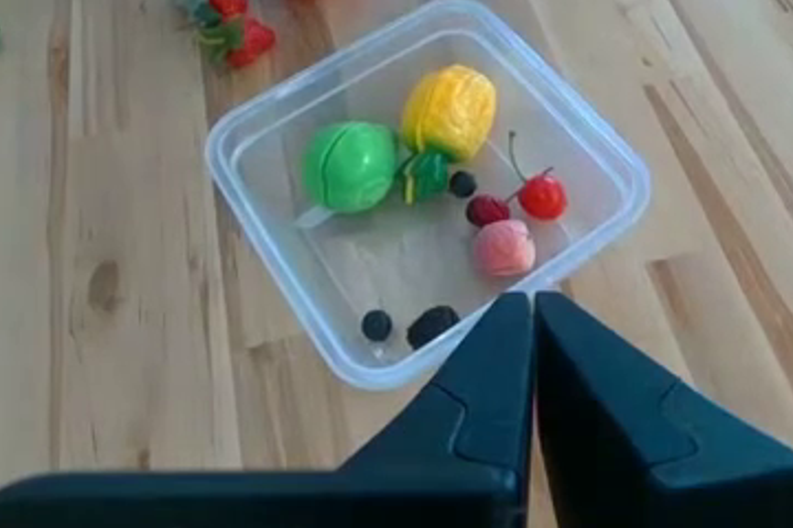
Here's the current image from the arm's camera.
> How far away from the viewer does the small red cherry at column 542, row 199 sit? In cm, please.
Around 39.2 centimeters.
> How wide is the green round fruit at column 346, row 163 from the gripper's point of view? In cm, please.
Around 5.3 centimeters.
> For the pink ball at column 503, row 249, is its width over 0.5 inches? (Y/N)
Y.
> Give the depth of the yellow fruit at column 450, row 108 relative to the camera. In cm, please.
Around 39.1 centimeters.
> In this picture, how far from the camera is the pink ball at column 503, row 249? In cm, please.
Around 37.4 centimeters.
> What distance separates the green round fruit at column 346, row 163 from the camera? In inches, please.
Around 15.0 inches.
